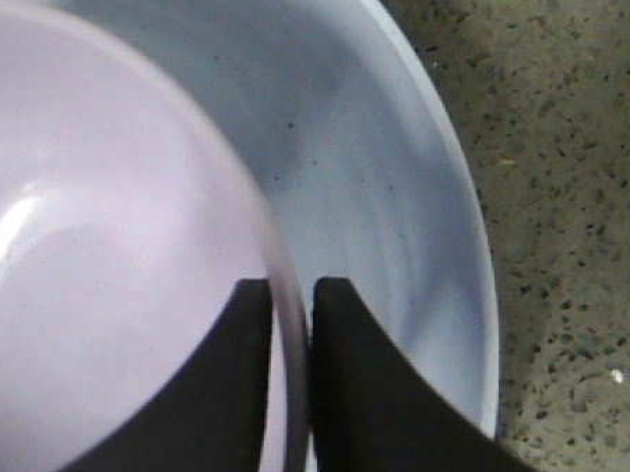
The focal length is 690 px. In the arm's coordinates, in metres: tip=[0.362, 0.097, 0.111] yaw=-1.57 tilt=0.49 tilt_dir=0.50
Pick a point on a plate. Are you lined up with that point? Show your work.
Plate: pixel (365, 165)
Spot straight below the gripper: (295, 329)
Offset right in the image ≈ 0.008 m
Offset up in the image ≈ 0.030 m
Image right, in the arm's axes = (cos(yaw), sin(yaw)) = (cos(-1.57), sin(-1.57)) = (0.001, -1.000)
Image up, in the arm's axes = (-sin(yaw), cos(yaw)) = (1.000, 0.001)
Move = offset right × image right + offset up × image up = 0.008 × (0.001, -1.000) + 0.030 × (1.000, 0.001) = (0.030, -0.008) m
Goal = tip + move = (0.362, 0.097) + (0.030, -0.008) = (0.392, 0.089) m
Length of the move = √(0.030² + (-0.008)²) = 0.031 m
Lined up (within 0.02 m)? 0.031 ≥ 0.02, so no
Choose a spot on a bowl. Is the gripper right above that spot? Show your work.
Bowl: pixel (31, 263)
Spot straight below the gripper: (295, 329)
Offset right in the image ≈ -0.076 m
Offset up in the image ≈ 0.006 m
Image right, in the arm's axes = (cos(yaw), sin(yaw)) = (cos(-1.57), sin(-1.57)) = (0.001, -1.000)
Image up, in the arm's axes = (-sin(yaw), cos(yaw)) = (1.000, 0.001)
Move = offset right × image right + offset up × image up = -0.076 × (0.001, -1.000) + 0.006 × (1.000, 0.001) = (0.006, 0.076) m
Goal = tip + move = (0.362, 0.097) + (0.006, 0.076) = (0.368, 0.173) m
Length of the move = √(0.006² + 0.076²) = 0.076 m
Lined up (within 0.02 m)? 0.076 ≥ 0.02, so no
